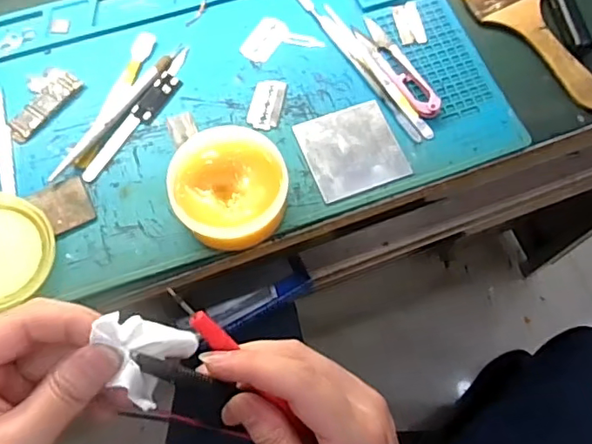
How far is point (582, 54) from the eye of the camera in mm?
433

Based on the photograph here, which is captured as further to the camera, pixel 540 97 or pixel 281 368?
pixel 540 97

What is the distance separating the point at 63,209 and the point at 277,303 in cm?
20.5

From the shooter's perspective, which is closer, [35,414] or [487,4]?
[35,414]

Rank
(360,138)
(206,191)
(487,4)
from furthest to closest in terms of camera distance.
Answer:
(487,4) > (360,138) > (206,191)

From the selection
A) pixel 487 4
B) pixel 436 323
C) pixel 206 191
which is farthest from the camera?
pixel 436 323

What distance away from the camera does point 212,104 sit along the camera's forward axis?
41.9 cm

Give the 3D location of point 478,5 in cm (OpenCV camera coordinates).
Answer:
(14.8, -17.6, 44.7)

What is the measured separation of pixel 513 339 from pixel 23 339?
105.1 cm

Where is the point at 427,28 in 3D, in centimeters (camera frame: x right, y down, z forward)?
(10.6, -15.6, 44.4)

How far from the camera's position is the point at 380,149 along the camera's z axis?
0.400 meters

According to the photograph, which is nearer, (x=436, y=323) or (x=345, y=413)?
(x=345, y=413)

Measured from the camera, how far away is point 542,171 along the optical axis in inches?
21.54

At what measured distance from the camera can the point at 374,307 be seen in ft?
3.617

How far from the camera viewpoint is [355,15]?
447 millimetres

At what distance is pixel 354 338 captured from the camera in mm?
1111

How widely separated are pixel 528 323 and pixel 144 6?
0.980 meters

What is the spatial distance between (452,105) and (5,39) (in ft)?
1.148

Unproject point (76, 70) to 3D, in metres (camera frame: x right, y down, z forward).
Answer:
(-0.168, -0.116, 0.427)

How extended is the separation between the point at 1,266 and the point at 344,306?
813 millimetres

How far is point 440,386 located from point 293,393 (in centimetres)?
90.4

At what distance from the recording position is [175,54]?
432 millimetres

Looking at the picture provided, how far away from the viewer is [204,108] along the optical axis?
1.371 ft
